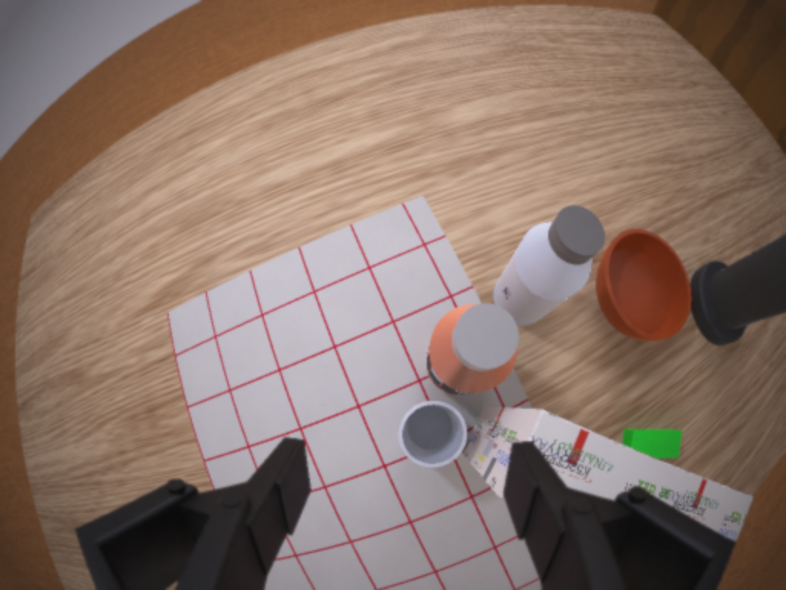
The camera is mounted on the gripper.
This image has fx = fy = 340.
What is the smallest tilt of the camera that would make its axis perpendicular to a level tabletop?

Approximately 18 deg

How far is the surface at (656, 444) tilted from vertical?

Approximately 90 deg

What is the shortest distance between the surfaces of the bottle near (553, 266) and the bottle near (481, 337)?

Approximately 1.1 in

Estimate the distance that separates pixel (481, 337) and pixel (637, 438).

Approximately 7.9 in

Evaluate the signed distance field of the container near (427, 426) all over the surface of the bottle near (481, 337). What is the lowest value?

Approximately 0.3 in

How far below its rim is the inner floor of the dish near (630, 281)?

Approximately 1.0 in

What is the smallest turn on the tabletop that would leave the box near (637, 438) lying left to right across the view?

Approximately 11 deg

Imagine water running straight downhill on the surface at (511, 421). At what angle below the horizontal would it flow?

Approximately 90 deg

